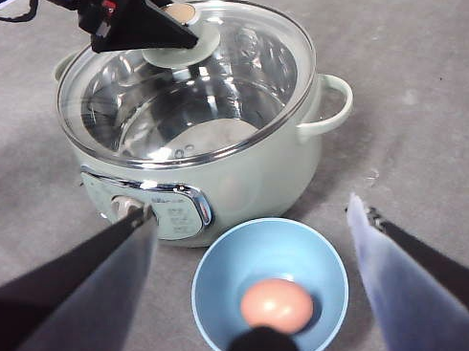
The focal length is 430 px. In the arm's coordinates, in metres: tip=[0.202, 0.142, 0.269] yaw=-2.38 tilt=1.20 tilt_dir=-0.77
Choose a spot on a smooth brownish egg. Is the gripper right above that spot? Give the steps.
Smooth brownish egg: pixel (277, 304)
Where the gripper would land: below the image
Offset right in the image: about 0.001 m
Offset up in the image: about 0.079 m
Image right, in the arm's axes = (cos(yaw), sin(yaw)) = (cos(-2.38), sin(-2.38)) = (-0.724, -0.690)
Image up, in the arm's axes = (-sin(yaw), cos(yaw)) = (0.690, -0.724)
Move = offset right * image right + offset up * image up = 0.001 * (-0.724, -0.690) + 0.079 * (0.690, -0.724) = (0.054, -0.058) m
Goal = tip + move = (0.202, 0.142) + (0.054, -0.058) = (0.256, 0.084) m
Distance to move = sqrt(0.054^2 + (-0.058)^2) = 0.079 m
Lined up (within 0.02 m)? 0.079 >= 0.02, so no
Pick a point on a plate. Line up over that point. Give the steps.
Plate: pixel (216, 288)
Where the gripper would land: below the image
Offset right in the image: about -0.048 m
Offset up in the image: about 0.096 m
Image right, in the arm's axes = (cos(yaw), sin(yaw)) = (cos(-2.38), sin(-2.38)) = (-0.724, -0.690)
Image up, in the arm's axes = (-sin(yaw), cos(yaw)) = (0.690, -0.724)
Move = offset right * image right + offset up * image up = -0.048 * (-0.724, -0.690) + 0.096 * (0.690, -0.724) = (0.101, -0.036) m
Goal = tip + move = (0.202, 0.142) + (0.101, -0.036) = (0.303, 0.106) m
Distance to move = sqrt(0.101^2 + (-0.036)^2) = 0.107 m
Lined up already (within 0.02 m)? 0.107 >= 0.02, so no
